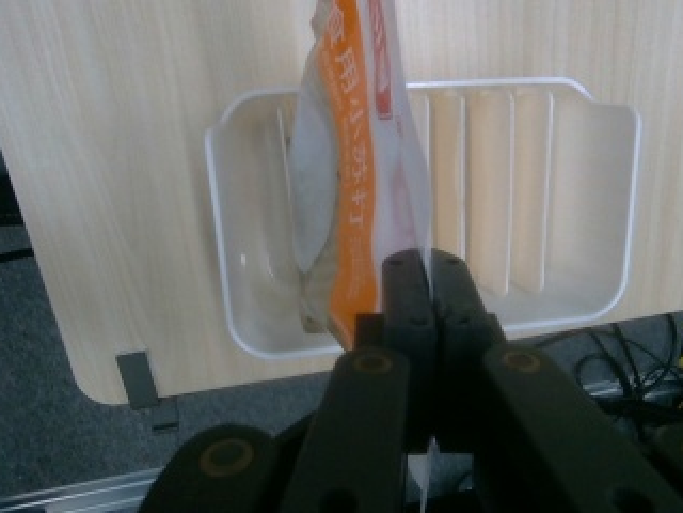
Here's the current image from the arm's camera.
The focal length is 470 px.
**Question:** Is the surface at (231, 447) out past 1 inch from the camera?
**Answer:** Yes

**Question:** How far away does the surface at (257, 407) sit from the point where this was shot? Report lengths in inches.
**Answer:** 42.0 inches

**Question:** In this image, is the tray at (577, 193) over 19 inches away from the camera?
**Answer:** No

